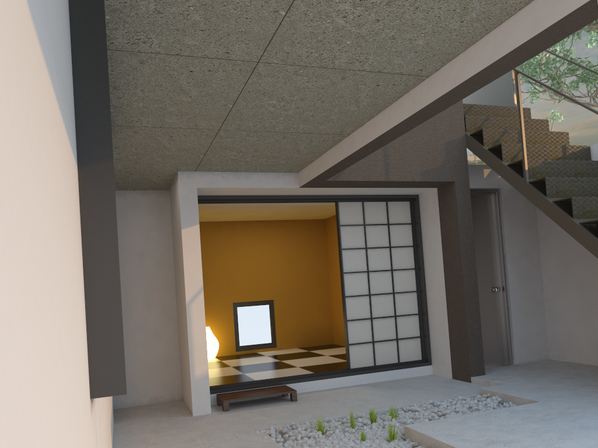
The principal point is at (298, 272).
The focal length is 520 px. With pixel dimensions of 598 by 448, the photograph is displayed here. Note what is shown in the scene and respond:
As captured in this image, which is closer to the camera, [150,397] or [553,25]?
[553,25]

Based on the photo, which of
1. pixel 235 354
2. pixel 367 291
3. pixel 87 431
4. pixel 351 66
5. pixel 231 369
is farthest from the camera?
pixel 235 354

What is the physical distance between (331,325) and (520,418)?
501cm

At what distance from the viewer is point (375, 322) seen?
571cm

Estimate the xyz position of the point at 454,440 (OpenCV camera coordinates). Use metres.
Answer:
(0.95, 1.03, 3.16)

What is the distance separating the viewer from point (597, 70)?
24.3ft

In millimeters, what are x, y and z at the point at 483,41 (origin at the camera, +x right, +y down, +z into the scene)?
(879, -1103, 2460)

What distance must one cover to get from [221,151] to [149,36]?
1.85 metres

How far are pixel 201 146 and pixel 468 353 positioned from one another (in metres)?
3.27

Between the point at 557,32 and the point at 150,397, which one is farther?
the point at 150,397

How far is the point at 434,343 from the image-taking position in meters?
5.73

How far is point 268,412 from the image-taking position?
4510mm

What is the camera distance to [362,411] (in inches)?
169

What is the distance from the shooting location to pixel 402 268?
5864 millimetres

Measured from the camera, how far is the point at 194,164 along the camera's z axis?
443cm

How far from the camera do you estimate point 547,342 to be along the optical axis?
590cm

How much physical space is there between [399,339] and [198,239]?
255 cm

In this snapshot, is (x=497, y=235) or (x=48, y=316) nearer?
(x=48, y=316)

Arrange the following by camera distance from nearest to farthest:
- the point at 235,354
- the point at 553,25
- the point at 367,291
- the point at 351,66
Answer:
the point at 553,25
the point at 351,66
the point at 367,291
the point at 235,354

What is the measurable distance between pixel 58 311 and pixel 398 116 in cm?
275

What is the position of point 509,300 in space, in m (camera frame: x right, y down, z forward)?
(2.36, 0.31, 5.77)

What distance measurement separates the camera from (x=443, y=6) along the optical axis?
85.0 inches

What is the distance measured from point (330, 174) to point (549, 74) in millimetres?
4613
